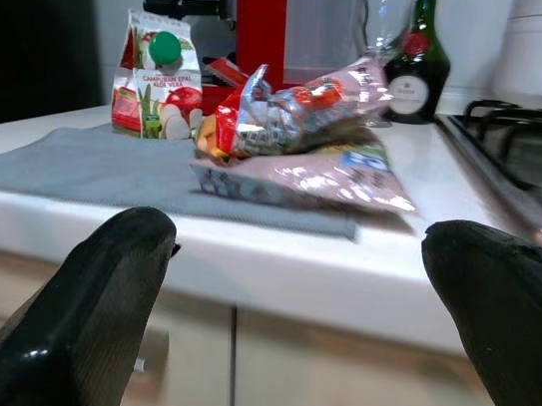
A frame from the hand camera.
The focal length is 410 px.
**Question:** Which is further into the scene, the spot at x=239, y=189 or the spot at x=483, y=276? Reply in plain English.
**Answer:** Between the spot at x=483, y=276 and the spot at x=239, y=189, the one that lies farther from the camera is the spot at x=239, y=189.

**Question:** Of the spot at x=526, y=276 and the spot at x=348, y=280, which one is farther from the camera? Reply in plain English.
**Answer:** Of the two, the spot at x=348, y=280 and the spot at x=526, y=276, the farther is the spot at x=348, y=280.

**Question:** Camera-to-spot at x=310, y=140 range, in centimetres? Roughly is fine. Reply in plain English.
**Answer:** The spot at x=310, y=140 lies at roughly 27 centimeters from the camera.

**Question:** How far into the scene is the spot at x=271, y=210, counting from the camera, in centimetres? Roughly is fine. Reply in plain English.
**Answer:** The camera sees the spot at x=271, y=210 at a depth of 23 centimeters.

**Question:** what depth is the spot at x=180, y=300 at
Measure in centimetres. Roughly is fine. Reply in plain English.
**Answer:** The depth of the spot at x=180, y=300 is 25 centimeters.

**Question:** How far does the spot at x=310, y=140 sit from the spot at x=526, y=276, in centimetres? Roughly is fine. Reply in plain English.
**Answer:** The Euclidean distance from the spot at x=526, y=276 to the spot at x=310, y=140 measures 21 centimeters.

